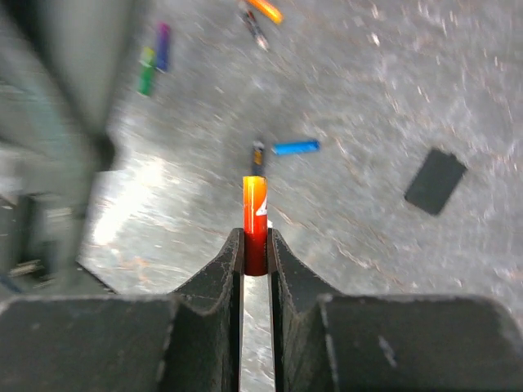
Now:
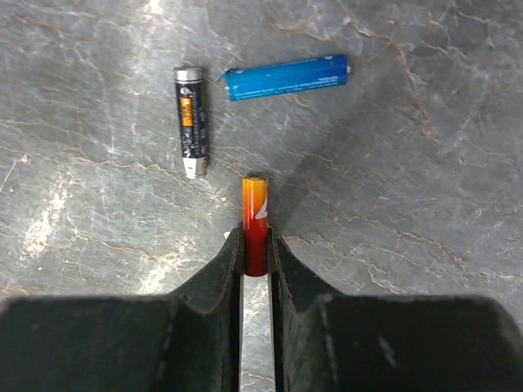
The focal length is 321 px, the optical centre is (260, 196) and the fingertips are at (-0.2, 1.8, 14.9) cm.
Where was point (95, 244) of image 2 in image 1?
[194, 229]
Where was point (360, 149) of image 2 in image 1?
[326, 179]
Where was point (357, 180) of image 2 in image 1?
[326, 193]
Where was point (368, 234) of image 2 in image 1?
[335, 222]
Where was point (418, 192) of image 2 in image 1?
[354, 199]
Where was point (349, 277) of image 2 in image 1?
[328, 249]
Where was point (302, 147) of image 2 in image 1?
[301, 177]
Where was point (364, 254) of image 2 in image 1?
[333, 234]
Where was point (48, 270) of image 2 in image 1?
[161, 247]
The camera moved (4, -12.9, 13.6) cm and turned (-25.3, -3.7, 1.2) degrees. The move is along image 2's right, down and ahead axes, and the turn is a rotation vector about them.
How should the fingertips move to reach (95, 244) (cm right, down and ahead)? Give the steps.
Same point in image 1: (194, 229)
Lens distortion: small
Corrected for the turn = (194, 229) rotated by (25.3, 3.7, -1.2) degrees = (212, 84)
Disparity in y = 84 - 244 = -160 px
Pixels from centre = 84 - 196 = -112 px
Depth = (focal length * move down - pixels from centre * move ahead) / disparity = (321 * (-12.9) - (-112) * 13.6) / (-160) = (-4140.9 - (-1523.2)) / (-160) = -2617.7 / (-160) = 16.4 cm
Right of the camera = (x - centre x) * depth / focal length = (95 - 260) * 16.4 / 321 = -8.4 cm
Down from the camera = (y - centre y) * depth / focal length = (244 - 196) * 16.4 / 321 = 2.5 cm
Offset = (right, down, depth) - fingertips = (-8.4, 2.5, 16.4) - (-0.2, 1.8, 14.9) = (-8.2, 0.7, 1.5) cm
Between the fingers? no
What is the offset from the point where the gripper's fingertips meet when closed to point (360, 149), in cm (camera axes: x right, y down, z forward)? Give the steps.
Same point in image 1: (326, 179)
Lens distortion: small
Corrected for the turn = (326, 179) rotated by (25.3, 3.7, -1.2) degrees = (357, 19)
Disparity in y = 19 - 149 = -130 px
Pixels from centre = 19 - 196 = -177 px
Depth = (focal length * move down - pixels from centre * move ahead) / disparity = (321 * (-12.9) - (-177) * 13.6) / (-130) = (-4140.9 - (-2407.2)) / (-130) = -1733.7 / (-130) = 13.3 cm
Right of the camera = (x - centre x) * depth / focal length = (360 - 260) * 13.3 / 321 = 4.1 cm
Down from the camera = (y - centre y) * depth / focal length = (149 - 196) * 13.3 / 321 = -1.9 cm
Offset = (right, down, depth) - fingertips = (4.1, -1.9, 13.3) - (-0.2, 1.8, 14.9) = (4.3, -3.7, -1.6) cm
Between the fingers? no
